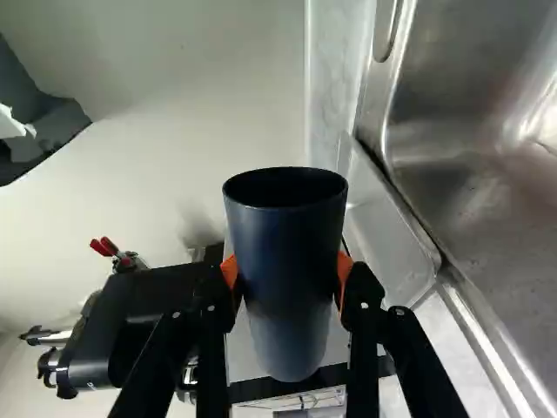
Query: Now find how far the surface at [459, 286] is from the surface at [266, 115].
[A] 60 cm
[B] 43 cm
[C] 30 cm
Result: [B]
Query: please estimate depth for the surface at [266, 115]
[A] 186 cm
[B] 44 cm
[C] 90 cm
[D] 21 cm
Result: [B]
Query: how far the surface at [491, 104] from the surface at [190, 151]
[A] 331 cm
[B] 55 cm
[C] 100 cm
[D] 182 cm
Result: [B]
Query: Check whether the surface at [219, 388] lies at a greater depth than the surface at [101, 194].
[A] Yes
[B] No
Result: [B]
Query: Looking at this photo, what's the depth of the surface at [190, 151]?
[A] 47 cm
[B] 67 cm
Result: [A]
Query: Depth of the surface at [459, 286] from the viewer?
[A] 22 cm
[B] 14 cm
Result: [A]
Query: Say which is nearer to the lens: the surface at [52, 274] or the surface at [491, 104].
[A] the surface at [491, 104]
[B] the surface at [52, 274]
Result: [A]
